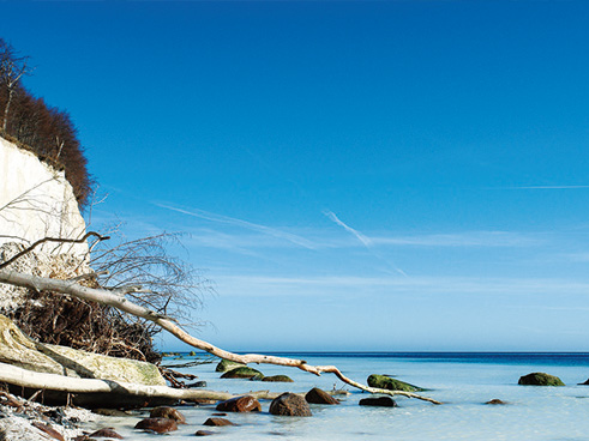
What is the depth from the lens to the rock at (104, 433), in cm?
696.1
